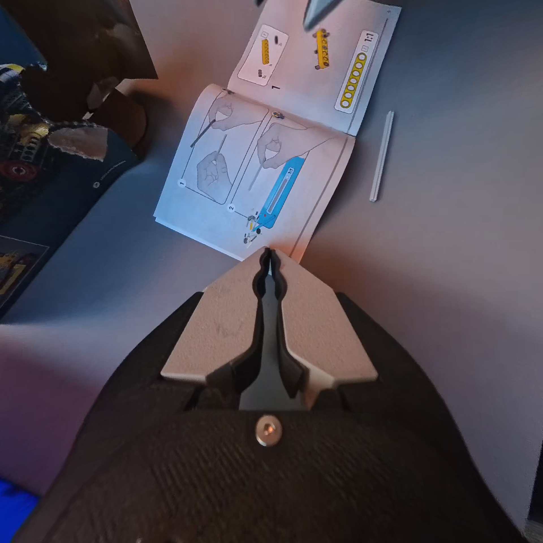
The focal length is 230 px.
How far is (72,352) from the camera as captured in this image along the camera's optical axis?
0.469 feet

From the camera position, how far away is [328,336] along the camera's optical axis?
0.249ft

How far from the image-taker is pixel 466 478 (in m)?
0.046

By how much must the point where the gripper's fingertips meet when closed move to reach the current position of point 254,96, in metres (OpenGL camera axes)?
(-0.012, 0.115, -0.017)

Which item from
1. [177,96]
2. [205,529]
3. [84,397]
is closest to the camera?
[205,529]

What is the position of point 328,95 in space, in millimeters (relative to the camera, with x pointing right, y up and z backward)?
(42, 131, -170)

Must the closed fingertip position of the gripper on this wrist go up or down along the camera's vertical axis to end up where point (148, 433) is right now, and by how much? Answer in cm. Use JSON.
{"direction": "down", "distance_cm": 5.0}

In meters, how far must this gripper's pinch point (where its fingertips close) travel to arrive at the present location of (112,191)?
0.118

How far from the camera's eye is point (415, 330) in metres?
0.149

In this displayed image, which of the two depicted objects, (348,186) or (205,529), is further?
(348,186)

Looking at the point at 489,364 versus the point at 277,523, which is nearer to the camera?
the point at 277,523

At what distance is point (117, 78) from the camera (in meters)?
0.159

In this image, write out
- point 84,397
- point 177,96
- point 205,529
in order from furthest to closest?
point 177,96 > point 84,397 > point 205,529

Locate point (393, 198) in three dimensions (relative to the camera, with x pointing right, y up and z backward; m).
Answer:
(0.087, 0.052, -0.162)

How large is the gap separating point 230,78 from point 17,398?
0.256 meters

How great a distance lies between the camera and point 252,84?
0.560ft

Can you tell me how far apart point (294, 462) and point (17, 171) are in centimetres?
16.4

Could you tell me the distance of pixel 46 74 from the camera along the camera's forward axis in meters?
0.123

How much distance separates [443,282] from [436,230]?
37 millimetres

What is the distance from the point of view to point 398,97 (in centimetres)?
17.3

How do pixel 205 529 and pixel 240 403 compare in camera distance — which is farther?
pixel 240 403

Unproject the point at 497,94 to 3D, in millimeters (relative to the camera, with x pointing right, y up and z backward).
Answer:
(174, 136, -175)

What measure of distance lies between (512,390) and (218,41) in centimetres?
32.2

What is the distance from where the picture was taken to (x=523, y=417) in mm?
142

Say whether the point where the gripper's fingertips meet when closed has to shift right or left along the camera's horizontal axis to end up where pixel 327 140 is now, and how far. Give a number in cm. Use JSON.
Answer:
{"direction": "right", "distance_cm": 3.8}

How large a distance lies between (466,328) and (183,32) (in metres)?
0.300

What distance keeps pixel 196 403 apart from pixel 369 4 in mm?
295
